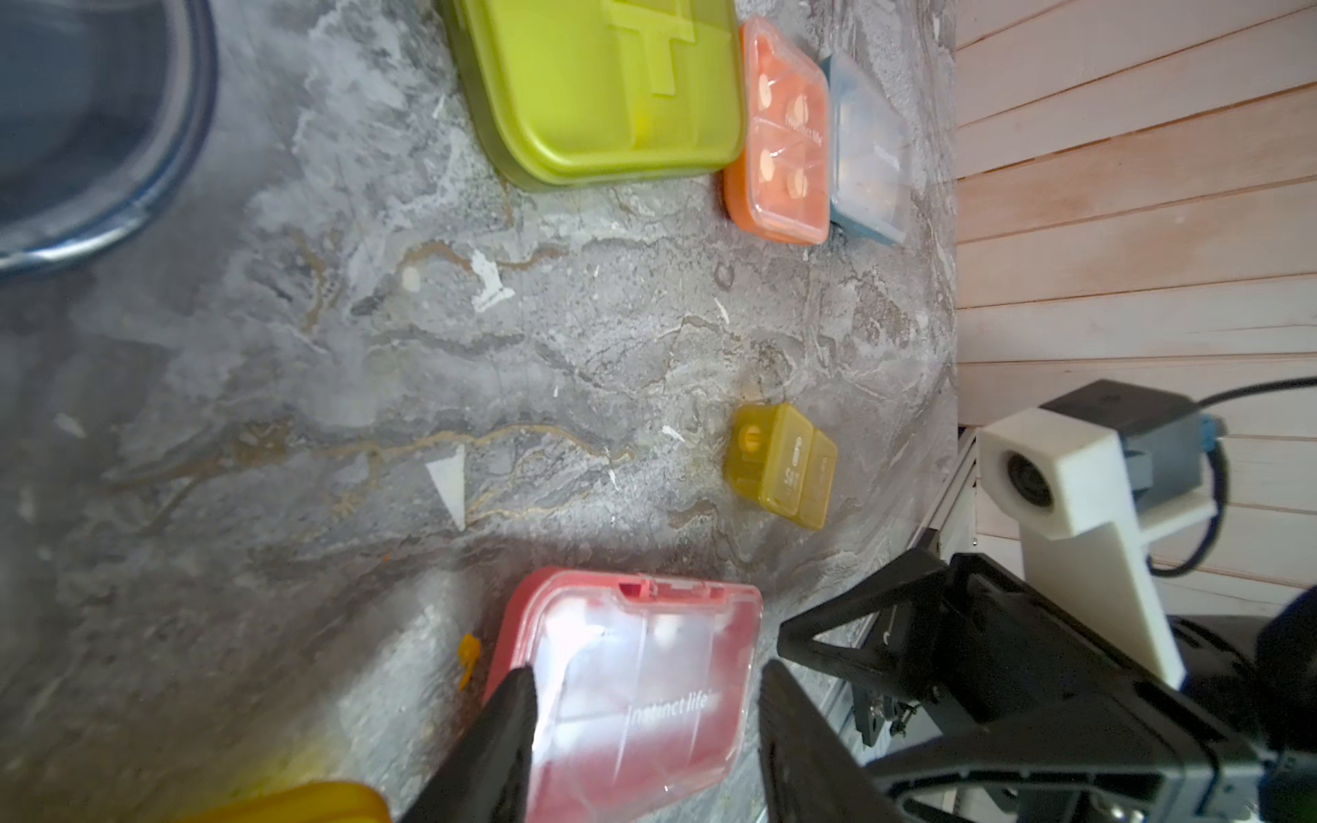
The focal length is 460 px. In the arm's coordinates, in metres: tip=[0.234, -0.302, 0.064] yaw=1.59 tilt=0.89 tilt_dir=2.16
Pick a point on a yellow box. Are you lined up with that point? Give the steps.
Yellow box: pixel (779, 470)
Going straight down, the gripper lands at: (549, 625)
Gap right in the image ≈ 0.101 m
Gap up in the image ≈ 0.028 m
Image right, in the arm's axes = (cos(yaw), sin(yaw)) = (cos(1.59), sin(1.59)) = (-0.019, 1.000)
Image up, in the arm's axes = (-sin(yaw), cos(yaw)) = (-1.000, -0.019)
Move = gap right × image right + gap up × image up = 0.101 × (-0.019, 1.000) + 0.028 × (-1.000, -0.019) = (-0.030, 0.100) m
New position = tip + move = (0.234, -0.302) + (-0.030, 0.100) = (0.204, -0.202) m
Distance to move = √((-0.030)² + 0.100²) = 0.104 m
Lined up (within 0.02 m)? 0.104 ≥ 0.02, so no
